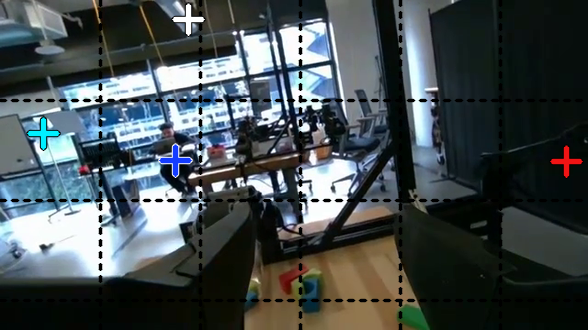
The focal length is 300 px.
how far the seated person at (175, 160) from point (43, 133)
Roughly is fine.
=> 170 cm
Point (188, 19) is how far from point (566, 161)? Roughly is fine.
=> 402 cm
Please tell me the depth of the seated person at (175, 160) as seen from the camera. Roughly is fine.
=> 389 cm
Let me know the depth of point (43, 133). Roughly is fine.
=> 377 cm
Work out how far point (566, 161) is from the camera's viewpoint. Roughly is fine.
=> 195 cm
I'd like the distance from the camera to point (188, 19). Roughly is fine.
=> 369 cm
